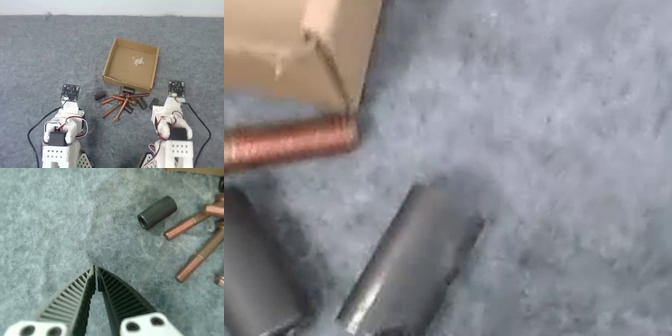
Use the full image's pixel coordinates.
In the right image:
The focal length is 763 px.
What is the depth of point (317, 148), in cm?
17.0
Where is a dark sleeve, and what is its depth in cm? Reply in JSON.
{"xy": [415, 258], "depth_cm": 15.8}
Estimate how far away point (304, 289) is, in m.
0.172
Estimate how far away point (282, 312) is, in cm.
15.6
